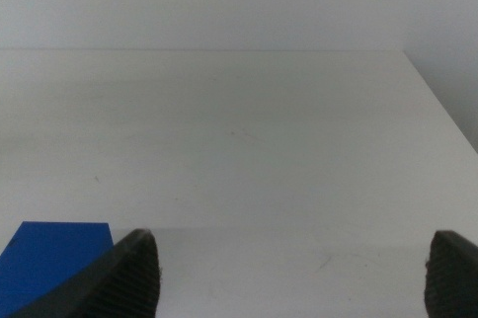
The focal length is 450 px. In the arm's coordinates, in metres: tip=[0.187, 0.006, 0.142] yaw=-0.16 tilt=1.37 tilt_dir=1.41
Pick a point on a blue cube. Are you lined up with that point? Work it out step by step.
Blue cube: pixel (42, 265)
Where the gripper would land if lowered vertically: below the picture
Offset right in the picture ≈ -0.125 m
Offset up in the picture ≈ 0.082 m
Picture right, in the arm's axes = (cos(yaw), sin(yaw)) = (cos(-0.16), sin(-0.16)) = (0.987, -0.159)
Picture up, in the arm's axes = (-sin(yaw), cos(yaw)) = (0.159, 0.987)
Move = offset right × picture right + offset up × picture up = -0.125 × (0.987, -0.159) + 0.082 × (0.159, 0.987) = (-0.110, 0.101) m
Goal = tip + move = (0.187, 0.006) + (-0.110, 0.101) = (0.077, 0.107) m
Length of the move = √((-0.110)² + 0.101²) = 0.149 m
Lined up (within 0.02 m)? 0.149 ≥ 0.02, so no
